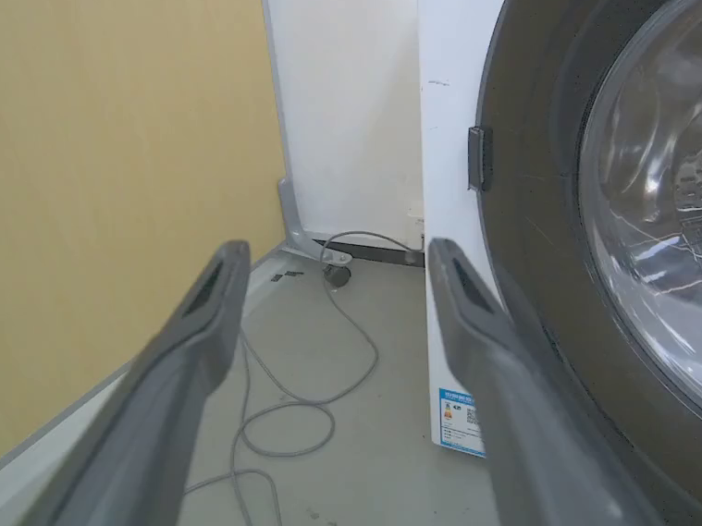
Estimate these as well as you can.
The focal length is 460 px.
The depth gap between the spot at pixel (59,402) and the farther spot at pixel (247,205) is 32.3 cm.
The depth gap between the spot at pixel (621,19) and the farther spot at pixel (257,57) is 64.5 cm.
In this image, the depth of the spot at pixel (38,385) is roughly 70.6 cm.
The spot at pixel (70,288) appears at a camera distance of 71.5 cm.
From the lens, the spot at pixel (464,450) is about 67.1 cm away.
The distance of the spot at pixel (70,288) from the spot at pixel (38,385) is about 15.4 cm.
